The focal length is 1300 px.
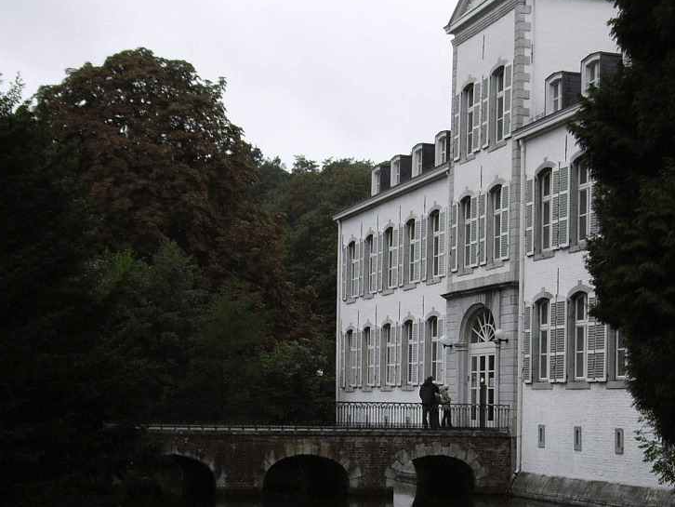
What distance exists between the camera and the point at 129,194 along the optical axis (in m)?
37.9

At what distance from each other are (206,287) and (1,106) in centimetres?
2165

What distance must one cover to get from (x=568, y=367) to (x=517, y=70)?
7832mm

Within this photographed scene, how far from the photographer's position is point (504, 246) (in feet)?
102

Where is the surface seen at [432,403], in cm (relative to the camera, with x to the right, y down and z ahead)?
(228, 359, 3100)

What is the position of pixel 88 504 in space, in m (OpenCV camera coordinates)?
(-3.10, 3.13, 16.31)

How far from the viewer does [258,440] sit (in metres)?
29.1

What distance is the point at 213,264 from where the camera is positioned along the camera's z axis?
3987 centimetres

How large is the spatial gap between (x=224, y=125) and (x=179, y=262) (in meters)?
7.43

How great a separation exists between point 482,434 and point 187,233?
42.2 ft

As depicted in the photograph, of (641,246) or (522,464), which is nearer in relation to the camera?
(641,246)

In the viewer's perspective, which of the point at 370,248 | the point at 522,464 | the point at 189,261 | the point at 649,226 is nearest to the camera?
the point at 649,226

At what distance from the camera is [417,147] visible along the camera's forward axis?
131 feet

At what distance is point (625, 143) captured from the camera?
541 inches

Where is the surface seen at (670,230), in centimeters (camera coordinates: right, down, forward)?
(288, -20, 1111)

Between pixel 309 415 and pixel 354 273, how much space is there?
1026 cm

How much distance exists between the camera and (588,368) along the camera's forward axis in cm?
2634

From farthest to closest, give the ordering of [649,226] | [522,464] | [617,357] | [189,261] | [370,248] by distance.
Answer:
[370,248] → [189,261] → [522,464] → [617,357] → [649,226]

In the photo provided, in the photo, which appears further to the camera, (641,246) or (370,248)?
(370,248)

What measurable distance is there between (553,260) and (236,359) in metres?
9.67

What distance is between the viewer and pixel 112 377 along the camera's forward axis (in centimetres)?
1697

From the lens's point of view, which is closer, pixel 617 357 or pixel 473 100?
pixel 617 357

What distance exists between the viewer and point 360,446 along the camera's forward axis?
1164 inches
